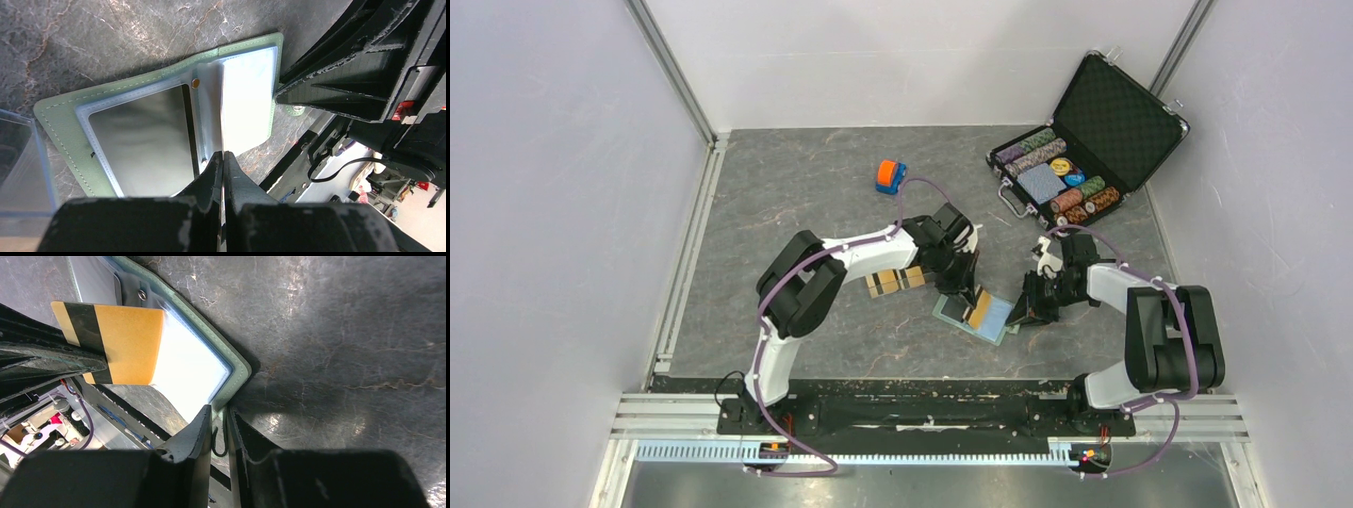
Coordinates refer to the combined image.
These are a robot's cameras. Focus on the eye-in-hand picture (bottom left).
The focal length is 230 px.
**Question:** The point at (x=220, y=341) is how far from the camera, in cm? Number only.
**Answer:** 11.4

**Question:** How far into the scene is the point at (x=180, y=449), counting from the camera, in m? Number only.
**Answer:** 0.077

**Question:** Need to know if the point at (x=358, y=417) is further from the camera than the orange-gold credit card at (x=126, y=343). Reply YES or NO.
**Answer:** NO

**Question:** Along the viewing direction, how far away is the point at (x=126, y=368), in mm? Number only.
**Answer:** 161

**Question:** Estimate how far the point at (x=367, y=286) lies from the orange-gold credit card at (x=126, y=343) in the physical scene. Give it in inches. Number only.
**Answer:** 5.0

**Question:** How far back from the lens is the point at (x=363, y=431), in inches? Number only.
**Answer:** 3.8

